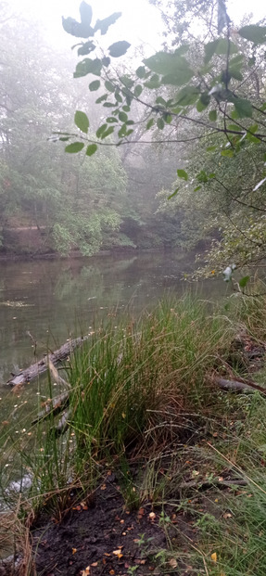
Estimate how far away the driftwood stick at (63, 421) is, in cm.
268.8
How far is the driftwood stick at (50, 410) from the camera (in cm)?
277.7
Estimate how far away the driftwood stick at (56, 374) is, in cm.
255.3
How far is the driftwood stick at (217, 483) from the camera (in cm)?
202.0
